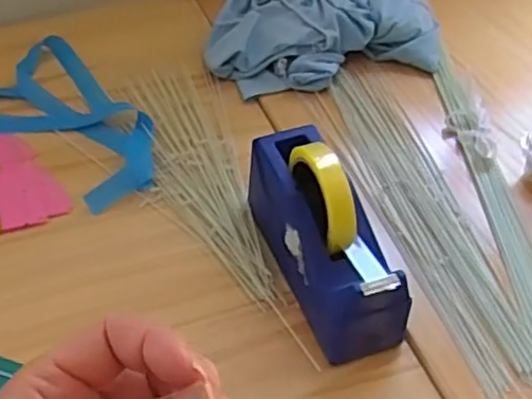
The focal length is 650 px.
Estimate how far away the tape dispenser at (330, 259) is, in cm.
57.4
